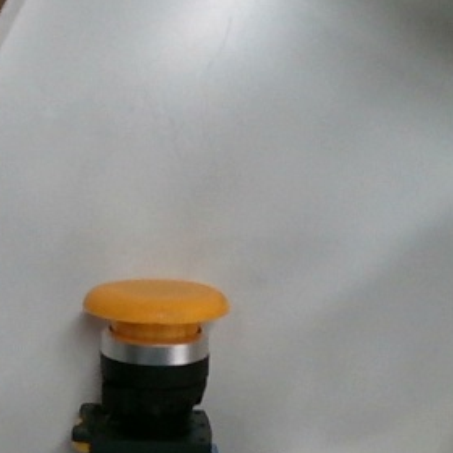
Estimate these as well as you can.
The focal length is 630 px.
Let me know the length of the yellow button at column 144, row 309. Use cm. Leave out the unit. 4
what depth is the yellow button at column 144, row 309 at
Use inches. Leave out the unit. 6
